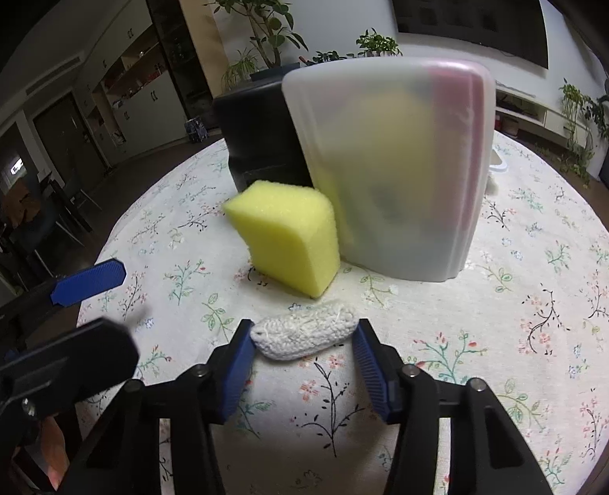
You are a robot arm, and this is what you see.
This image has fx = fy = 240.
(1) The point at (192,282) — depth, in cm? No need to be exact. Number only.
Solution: 17
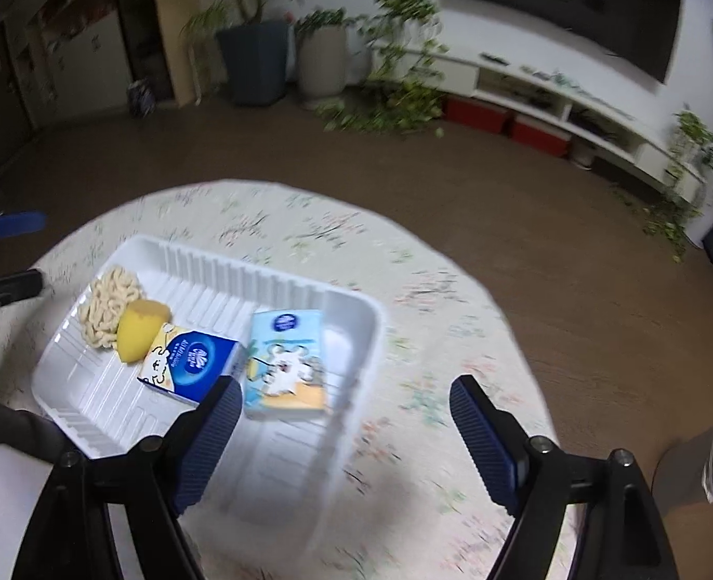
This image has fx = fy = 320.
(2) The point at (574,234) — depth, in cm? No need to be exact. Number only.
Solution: 103
